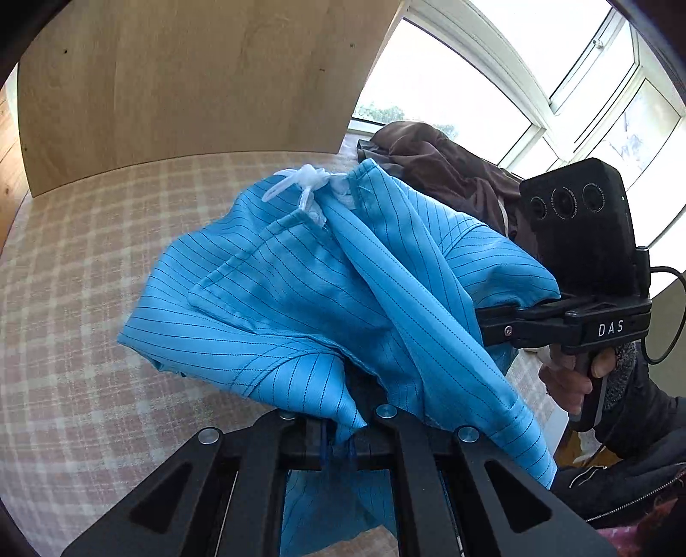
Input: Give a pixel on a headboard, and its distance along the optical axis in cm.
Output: column 193, row 86, 25.0 cm
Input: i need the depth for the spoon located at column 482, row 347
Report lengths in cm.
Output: spoon not found
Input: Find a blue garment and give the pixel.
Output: column 325, row 291
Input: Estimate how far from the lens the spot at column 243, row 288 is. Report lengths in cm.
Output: 9.4
